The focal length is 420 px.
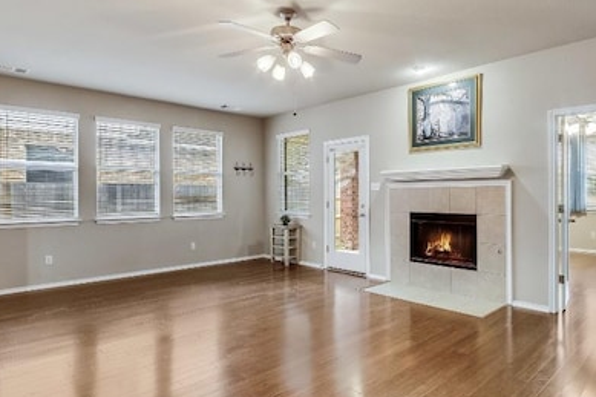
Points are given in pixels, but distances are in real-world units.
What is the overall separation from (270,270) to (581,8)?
211 inches

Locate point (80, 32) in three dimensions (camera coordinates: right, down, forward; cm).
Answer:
(-199, -153, 407)

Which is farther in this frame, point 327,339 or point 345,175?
point 345,175

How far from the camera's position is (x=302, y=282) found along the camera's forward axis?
5.95 metres

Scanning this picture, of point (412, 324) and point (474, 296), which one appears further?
point (474, 296)

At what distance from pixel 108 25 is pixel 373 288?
412 cm

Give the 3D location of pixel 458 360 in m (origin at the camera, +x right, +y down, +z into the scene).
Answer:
(1.23, 1.23, 3.07)

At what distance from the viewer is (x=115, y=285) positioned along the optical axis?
5.97m

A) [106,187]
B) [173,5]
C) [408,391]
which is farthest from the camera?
[106,187]

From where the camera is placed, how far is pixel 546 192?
168 inches

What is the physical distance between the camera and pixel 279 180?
800 cm

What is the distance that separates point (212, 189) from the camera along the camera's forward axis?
7614 mm

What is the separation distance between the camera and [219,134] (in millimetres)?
7670

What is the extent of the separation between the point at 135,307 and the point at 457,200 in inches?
157

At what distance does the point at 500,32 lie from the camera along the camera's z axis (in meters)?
3.83

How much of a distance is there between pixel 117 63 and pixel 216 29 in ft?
5.61

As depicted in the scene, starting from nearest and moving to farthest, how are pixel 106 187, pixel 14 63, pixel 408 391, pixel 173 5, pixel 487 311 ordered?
pixel 408 391, pixel 173 5, pixel 487 311, pixel 14 63, pixel 106 187

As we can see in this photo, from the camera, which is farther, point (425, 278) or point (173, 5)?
point (425, 278)

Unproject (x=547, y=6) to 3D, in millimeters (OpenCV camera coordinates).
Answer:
(2027, -1544, 3259)

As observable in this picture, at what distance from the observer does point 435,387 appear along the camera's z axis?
2663 mm

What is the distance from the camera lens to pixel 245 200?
807 centimetres

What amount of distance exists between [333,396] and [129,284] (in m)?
4.32

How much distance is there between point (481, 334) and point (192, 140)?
5.53 m
